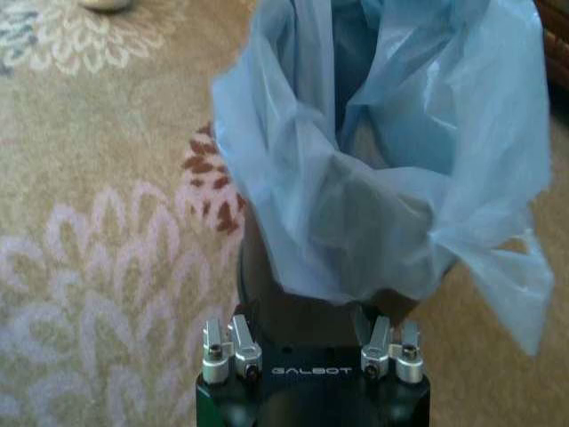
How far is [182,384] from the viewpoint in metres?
0.319

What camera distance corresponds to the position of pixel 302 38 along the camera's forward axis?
0.749 ft

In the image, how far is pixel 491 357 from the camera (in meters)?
0.409

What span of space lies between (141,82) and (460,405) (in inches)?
25.04

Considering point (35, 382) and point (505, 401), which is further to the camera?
point (505, 401)

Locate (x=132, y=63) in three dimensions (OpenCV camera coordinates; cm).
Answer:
(-29.8, -22.5, 55.2)

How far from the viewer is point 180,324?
347mm

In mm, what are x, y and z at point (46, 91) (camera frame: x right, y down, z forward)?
(-403, -162, 481)

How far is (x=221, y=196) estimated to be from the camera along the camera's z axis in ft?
1.465

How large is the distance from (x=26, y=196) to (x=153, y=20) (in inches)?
15.66

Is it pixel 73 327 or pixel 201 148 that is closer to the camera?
pixel 73 327

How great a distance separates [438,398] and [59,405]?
435mm

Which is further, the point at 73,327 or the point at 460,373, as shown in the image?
the point at 460,373

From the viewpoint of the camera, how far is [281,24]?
0.699ft

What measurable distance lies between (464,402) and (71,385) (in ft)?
1.521

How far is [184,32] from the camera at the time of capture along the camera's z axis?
63.5 centimetres

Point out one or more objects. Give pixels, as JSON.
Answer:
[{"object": "dark wall", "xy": [268, 290]}]

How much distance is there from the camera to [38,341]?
0.313 metres
